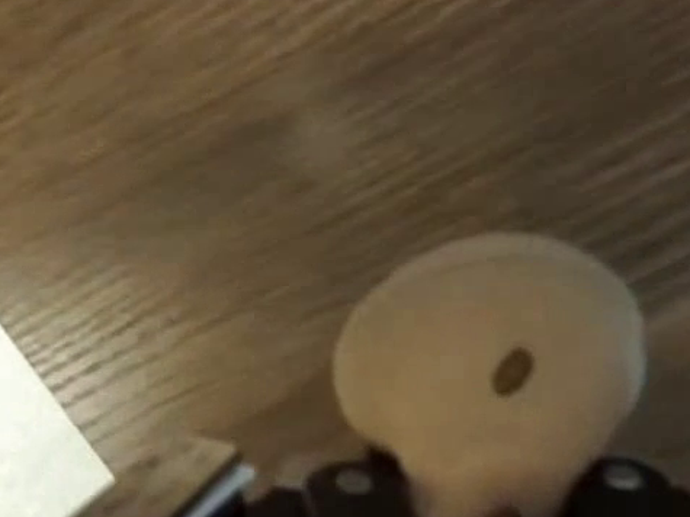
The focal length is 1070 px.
Q1. Find the distance between the point at x=622, y=217 and the camera. (Unit: cm)
A1. approximately 17.1 cm

Q2. How much farther than the point at x=562, y=318 is the point at x=635, y=433 from the camera, in cm?
A2. approximately 3.7 cm

Q3. Is the gap between the camera and the point at x=311, y=2 smaller than 9 cm?
A3. no

